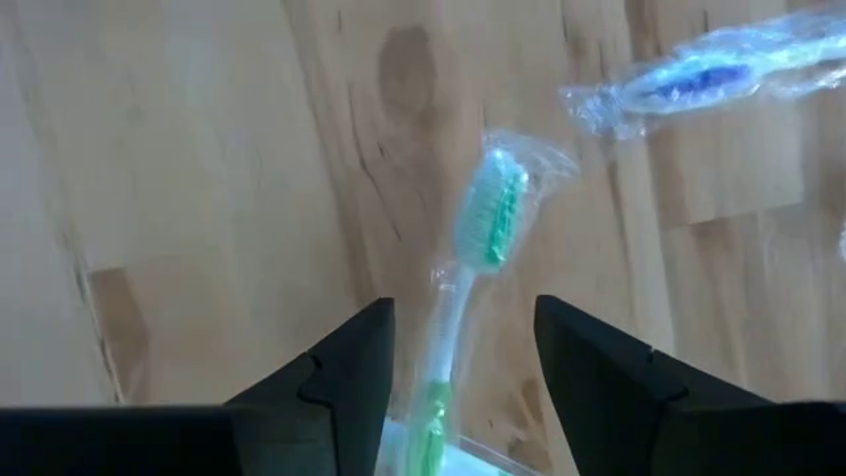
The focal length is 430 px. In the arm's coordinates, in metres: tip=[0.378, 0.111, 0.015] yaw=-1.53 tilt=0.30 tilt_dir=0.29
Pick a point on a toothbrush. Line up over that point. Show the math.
Toothbrush: pixel (485, 233)
Going straight down, the gripper lands at: (472, 297)
Error right in the image ≈ 0.003 m
Error up in the image ≈ 0.019 m
Image right, in the arm's axes = (cos(yaw), sin(yaw)) = (cos(-1.53), sin(-1.53)) = (0.041, -0.999)
Image up, in the arm's axes = (-sin(yaw), cos(yaw)) = (0.999, 0.041)
Move = error right × image right + error up × image up = 0.003 × (0.041, -0.999) + 0.019 × (0.999, 0.041) = (0.019, -0.002) m
Goal = tip + move = (0.378, 0.111) + (0.019, -0.002) = (0.397, 0.109) m
Distance to move = √(0.019² + (-0.002)²) = 0.019 m
Lined up before the move (within 0.02 m)? 0.019 < 0.02, so yes
